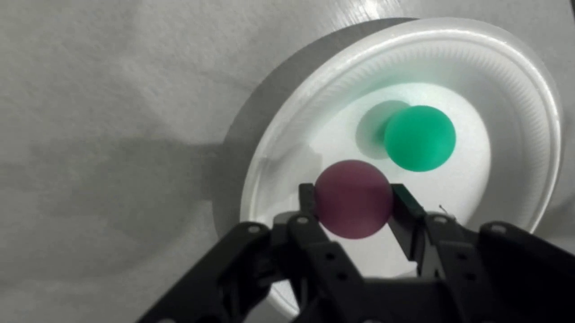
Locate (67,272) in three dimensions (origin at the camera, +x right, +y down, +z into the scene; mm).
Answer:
(-135, 67, 202)

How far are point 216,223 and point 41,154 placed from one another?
0.334 feet

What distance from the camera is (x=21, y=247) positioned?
189mm

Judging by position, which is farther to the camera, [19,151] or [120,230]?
[120,230]

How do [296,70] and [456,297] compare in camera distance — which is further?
[296,70]

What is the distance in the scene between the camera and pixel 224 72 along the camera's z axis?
0.576 feet

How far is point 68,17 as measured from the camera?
0.151 m

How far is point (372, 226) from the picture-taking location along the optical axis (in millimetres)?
151

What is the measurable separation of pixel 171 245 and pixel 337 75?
5.76 inches

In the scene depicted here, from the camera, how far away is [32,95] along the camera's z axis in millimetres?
161

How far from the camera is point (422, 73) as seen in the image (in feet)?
0.633

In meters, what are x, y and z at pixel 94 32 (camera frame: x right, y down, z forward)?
(-0.092, -0.062, 0.156)

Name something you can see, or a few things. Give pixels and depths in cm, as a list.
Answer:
- purple ball (352, 211): 14.7 cm
- teal-green ball (420, 138): 18.0 cm
- plate (526, 147): 22.3 cm

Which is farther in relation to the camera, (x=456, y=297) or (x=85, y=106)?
(x=85, y=106)

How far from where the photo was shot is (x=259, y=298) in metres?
0.119

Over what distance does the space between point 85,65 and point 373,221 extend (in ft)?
0.512

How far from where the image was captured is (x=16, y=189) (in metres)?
0.176

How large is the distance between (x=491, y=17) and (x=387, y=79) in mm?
76
